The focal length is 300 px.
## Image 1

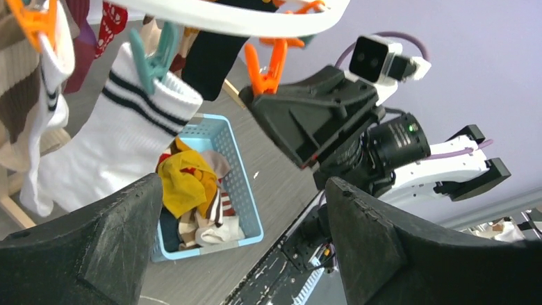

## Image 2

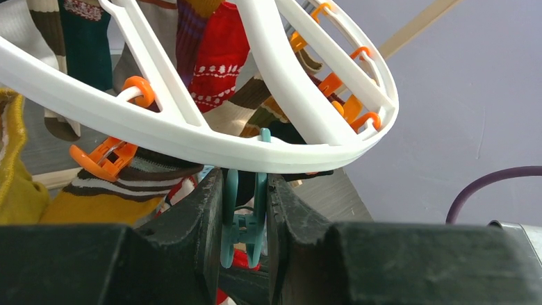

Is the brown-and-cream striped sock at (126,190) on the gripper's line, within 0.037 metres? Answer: no
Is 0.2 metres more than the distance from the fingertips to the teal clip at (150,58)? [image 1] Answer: yes
